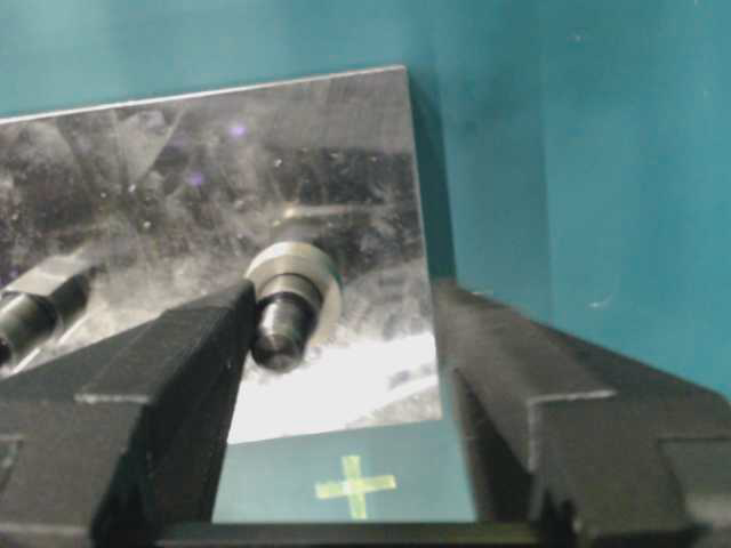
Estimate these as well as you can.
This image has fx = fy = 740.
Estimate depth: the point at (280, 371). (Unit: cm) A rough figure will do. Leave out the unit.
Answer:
15
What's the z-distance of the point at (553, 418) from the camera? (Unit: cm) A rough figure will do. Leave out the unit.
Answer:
9
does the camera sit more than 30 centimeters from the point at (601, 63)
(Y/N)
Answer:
N
